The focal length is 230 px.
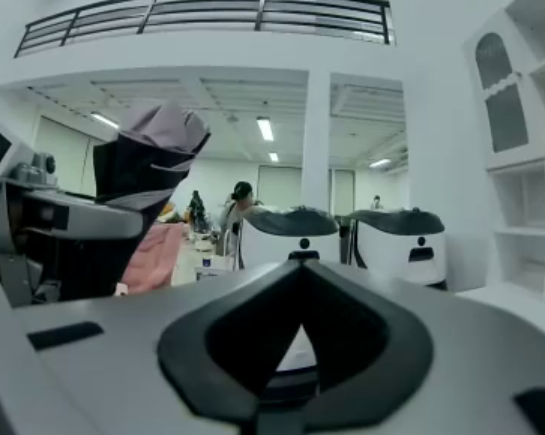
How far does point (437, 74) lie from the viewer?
3.904ft

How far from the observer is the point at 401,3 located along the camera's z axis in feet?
4.701

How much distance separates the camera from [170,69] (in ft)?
6.256

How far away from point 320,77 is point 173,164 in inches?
79.39

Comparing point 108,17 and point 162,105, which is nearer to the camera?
point 162,105

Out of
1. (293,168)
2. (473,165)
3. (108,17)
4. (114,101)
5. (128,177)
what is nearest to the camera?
(128,177)

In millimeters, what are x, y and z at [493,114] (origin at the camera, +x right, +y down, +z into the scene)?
(892, -356, 599)

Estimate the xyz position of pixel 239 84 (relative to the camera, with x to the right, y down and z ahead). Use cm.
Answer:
(-45.4, -162.4, 250.2)

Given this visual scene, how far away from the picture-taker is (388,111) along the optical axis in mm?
2759

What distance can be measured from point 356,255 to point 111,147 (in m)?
1.345

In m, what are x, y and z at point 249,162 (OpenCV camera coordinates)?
(-0.561, -1.299, 5.389)

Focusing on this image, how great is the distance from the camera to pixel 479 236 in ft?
3.329

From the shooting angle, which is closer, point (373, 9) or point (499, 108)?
point (499, 108)

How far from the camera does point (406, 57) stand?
1.592 meters

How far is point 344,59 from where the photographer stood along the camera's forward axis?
170.6cm

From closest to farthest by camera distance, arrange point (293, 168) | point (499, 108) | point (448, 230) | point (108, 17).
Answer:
point (499, 108), point (448, 230), point (108, 17), point (293, 168)

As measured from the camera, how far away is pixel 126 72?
1.990 m

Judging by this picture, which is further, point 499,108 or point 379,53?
point 379,53

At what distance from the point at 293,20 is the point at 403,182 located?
15.141ft

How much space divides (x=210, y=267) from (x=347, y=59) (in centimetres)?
228.3

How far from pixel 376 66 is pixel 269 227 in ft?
6.117

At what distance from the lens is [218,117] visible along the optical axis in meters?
3.419

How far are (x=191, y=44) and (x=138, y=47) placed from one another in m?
0.640
